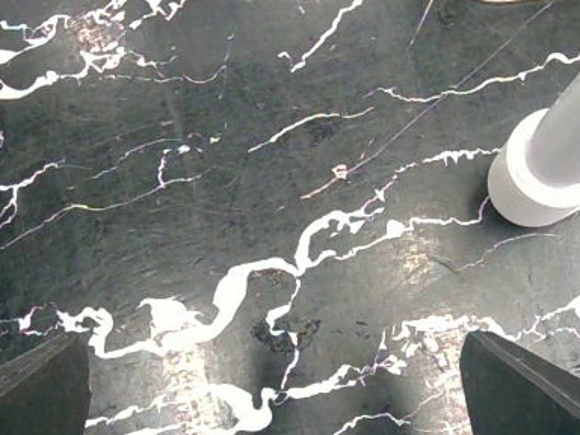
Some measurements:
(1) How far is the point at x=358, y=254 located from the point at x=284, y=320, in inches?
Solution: 1.6in
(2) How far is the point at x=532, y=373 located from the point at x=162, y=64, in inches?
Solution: 8.7in
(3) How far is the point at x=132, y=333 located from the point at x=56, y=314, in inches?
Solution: 1.3in
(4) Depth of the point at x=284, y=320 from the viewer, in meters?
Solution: 0.258m
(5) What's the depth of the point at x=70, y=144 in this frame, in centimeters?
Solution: 28.2cm
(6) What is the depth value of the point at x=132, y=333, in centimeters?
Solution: 26.2cm
